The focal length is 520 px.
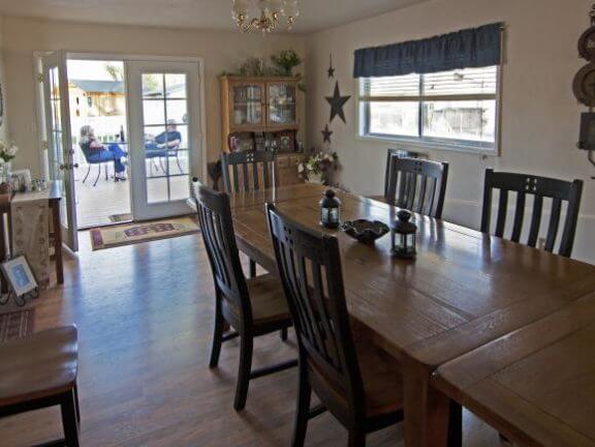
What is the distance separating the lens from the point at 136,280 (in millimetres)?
4102

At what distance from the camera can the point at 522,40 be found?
4121 mm

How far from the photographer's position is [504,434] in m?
1.11

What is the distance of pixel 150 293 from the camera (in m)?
3.82

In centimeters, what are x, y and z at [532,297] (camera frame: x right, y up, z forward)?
(76, -24, 172)

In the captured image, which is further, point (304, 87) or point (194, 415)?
point (304, 87)

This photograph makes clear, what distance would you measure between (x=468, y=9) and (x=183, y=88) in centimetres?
328

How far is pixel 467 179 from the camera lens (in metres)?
4.76

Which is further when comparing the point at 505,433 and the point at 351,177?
the point at 351,177

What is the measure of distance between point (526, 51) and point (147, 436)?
3.80 meters

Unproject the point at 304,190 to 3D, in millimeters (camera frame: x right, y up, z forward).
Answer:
(45, 231, 3679)

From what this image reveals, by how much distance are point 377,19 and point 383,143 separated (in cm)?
130

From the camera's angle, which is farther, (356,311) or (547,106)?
(547,106)

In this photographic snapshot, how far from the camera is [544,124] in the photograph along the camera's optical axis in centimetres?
404

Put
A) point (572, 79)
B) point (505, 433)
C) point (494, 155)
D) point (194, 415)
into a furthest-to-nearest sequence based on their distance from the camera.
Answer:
point (494, 155), point (572, 79), point (194, 415), point (505, 433)

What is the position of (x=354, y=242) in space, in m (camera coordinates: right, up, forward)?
(0.26, -0.09, 2.37)

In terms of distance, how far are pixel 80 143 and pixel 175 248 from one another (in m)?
5.80

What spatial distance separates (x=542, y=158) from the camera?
4091mm

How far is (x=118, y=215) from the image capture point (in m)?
6.52

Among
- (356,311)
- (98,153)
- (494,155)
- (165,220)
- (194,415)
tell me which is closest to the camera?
(356,311)

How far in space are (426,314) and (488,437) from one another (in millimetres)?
960

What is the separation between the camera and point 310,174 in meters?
6.49

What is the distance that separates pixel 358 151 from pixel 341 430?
13.8 ft
